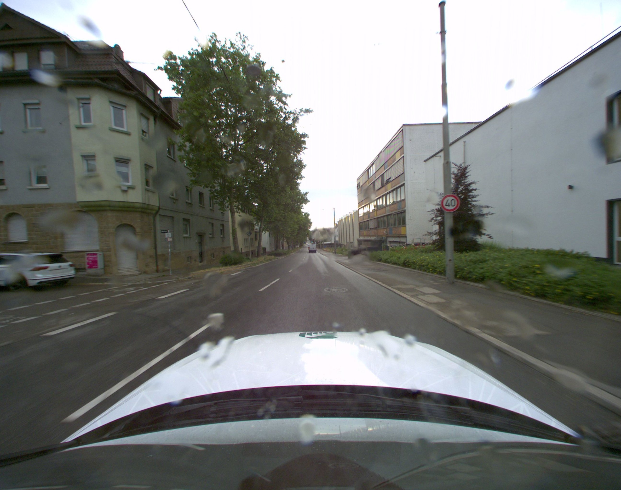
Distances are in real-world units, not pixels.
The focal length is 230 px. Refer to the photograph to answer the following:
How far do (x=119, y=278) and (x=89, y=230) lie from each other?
12.1 feet

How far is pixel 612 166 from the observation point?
9301mm

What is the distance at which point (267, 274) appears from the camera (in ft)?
41.9

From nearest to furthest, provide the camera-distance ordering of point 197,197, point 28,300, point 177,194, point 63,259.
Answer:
point 28,300 < point 63,259 < point 177,194 < point 197,197

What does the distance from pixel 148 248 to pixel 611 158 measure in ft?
80.3

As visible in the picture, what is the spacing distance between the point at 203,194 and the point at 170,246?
7.95 m

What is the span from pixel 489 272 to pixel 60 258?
17.8 metres

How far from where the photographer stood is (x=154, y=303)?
6809 mm

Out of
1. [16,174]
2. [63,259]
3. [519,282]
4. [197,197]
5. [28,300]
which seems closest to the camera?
[519,282]

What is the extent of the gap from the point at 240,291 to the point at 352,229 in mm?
58237

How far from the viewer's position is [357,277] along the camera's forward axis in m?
10.9

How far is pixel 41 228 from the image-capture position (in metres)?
13.8

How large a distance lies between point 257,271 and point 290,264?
14.8 ft

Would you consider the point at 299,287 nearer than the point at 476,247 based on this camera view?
Yes

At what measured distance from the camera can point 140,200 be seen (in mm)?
14541

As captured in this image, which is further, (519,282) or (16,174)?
(16,174)

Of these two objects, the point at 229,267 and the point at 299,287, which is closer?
the point at 299,287

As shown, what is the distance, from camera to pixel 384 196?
122 feet

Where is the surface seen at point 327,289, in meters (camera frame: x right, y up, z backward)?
(0.42, -1.55, -7.88)

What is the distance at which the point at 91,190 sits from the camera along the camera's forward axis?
13.3 m

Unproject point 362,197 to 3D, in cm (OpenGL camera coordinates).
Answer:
(1055, 987, -5099)

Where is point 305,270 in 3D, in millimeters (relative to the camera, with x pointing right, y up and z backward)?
(-591, -1678, -14476)

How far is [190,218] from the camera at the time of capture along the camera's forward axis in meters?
21.5
